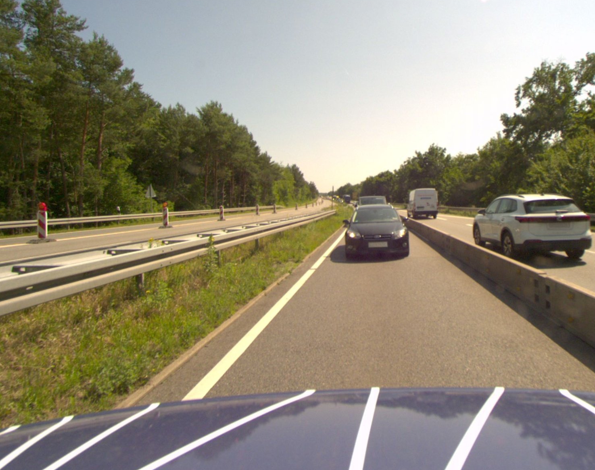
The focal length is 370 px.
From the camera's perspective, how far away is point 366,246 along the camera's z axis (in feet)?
30.7

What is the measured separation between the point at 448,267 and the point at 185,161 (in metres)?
44.8

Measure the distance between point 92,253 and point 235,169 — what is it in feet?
177

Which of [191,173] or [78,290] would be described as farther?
[191,173]

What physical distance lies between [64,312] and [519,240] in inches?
304

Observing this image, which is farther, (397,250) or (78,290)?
(397,250)

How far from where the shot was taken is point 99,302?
479cm

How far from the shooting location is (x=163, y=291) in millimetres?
6495

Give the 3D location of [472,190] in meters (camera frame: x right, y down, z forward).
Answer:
(32.46, -8.04, 62.61)

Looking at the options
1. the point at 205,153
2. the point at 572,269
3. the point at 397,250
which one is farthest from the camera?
the point at 205,153

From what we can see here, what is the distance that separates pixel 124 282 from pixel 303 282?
3758 millimetres

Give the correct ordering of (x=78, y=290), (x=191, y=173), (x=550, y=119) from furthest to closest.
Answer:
1. (x=191, y=173)
2. (x=550, y=119)
3. (x=78, y=290)

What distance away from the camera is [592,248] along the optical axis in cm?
524

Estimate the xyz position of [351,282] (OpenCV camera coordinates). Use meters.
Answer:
(1.21, 1.00, 7.80)

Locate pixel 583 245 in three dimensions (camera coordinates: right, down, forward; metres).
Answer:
(4.74, 0.20, 5.28)

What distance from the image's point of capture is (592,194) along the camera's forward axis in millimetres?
16513

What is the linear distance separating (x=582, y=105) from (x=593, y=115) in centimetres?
1656

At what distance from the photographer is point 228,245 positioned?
26.5 ft

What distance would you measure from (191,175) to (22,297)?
2028 inches

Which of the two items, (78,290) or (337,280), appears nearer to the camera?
(78,290)

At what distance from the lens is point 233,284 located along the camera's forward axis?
7224 millimetres

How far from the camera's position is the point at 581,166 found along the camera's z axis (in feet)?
65.7

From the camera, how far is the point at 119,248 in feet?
46.4
